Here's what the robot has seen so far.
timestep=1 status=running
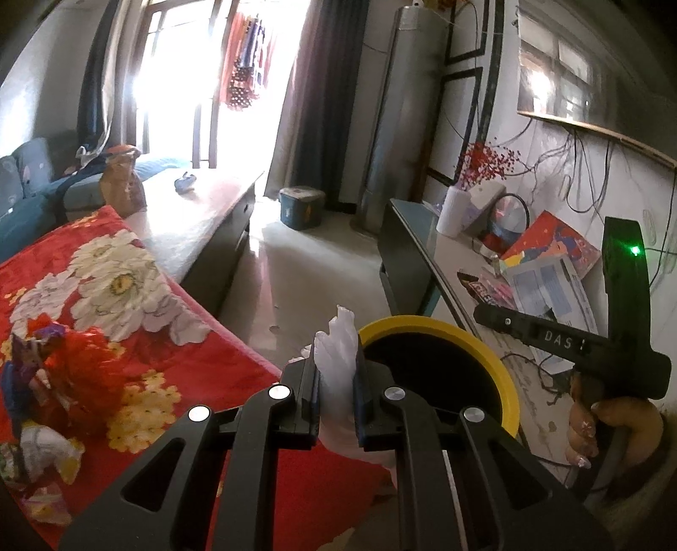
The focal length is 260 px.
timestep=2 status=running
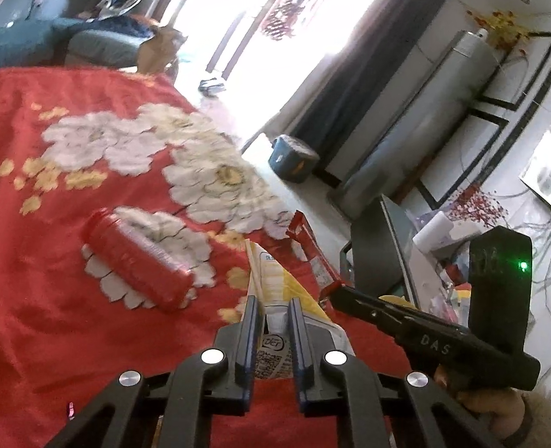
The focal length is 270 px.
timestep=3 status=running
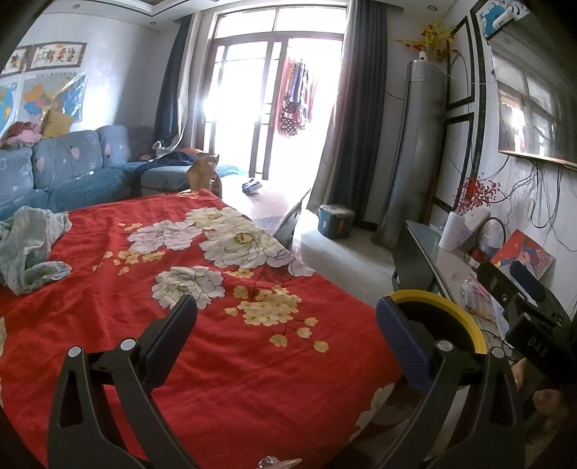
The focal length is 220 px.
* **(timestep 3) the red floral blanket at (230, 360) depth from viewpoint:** 20 cm
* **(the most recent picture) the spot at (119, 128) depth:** 201 cm
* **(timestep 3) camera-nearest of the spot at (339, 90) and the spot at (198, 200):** the spot at (198, 200)
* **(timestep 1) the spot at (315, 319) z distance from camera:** 111 cm
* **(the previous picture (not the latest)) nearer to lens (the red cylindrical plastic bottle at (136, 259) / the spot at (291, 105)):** the red cylindrical plastic bottle at (136, 259)
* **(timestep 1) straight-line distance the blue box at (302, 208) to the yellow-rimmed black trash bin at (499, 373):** 160 cm
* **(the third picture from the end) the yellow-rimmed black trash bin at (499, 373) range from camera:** 32 cm
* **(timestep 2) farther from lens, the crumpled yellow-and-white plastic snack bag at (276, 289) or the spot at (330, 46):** the spot at (330, 46)
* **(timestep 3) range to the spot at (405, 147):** 157 cm
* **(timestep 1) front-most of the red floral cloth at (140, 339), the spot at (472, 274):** the red floral cloth at (140, 339)
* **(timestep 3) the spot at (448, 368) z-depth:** 5 cm
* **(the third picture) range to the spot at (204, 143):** 258 cm
